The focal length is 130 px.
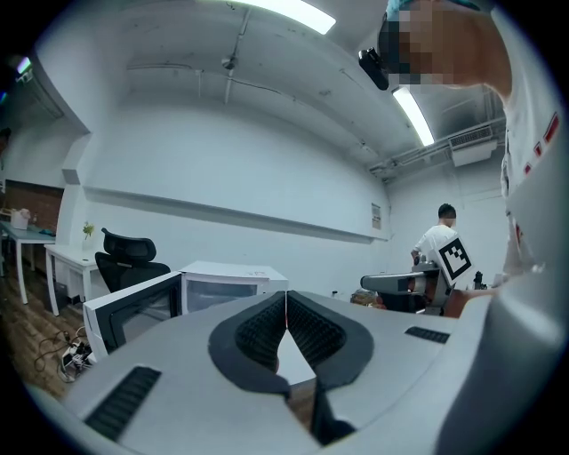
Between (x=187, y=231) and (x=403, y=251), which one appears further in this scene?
(x=403, y=251)

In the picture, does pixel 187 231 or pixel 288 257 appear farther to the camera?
pixel 288 257

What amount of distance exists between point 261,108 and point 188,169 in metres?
1.44

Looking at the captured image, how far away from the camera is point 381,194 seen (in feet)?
9.47

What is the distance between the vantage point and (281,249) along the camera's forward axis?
178.7cm

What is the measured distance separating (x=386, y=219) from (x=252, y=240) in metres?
3.17

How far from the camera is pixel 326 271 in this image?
209.0 centimetres

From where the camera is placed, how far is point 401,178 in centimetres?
266.3

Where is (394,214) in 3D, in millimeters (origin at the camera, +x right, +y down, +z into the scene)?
(2759, -314, 2814)

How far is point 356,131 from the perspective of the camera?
6.426 feet

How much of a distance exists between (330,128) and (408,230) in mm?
2793

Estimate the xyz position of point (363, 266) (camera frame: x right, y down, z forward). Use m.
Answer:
(1.637, 0.814, 2.500)

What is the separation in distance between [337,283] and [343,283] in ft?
0.55

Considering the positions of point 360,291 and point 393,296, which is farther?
point 360,291

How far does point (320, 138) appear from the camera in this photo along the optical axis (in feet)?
7.06

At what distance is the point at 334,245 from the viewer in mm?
2209

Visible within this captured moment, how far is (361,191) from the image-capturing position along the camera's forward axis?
8.159 ft
